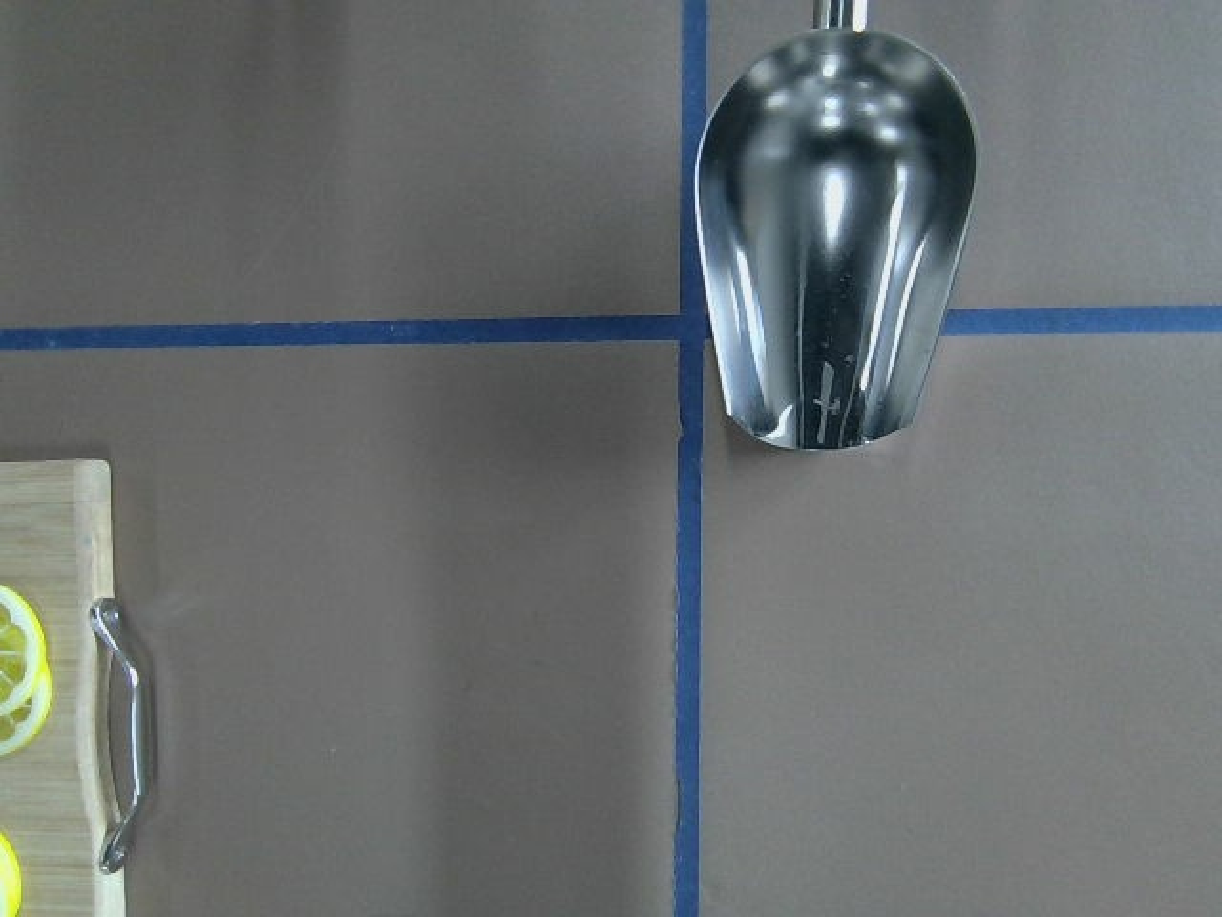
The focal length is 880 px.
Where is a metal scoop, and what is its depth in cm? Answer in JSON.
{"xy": [837, 151], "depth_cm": 31.1}
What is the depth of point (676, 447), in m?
0.360
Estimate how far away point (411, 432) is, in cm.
37.6
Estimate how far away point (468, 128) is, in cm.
37.1
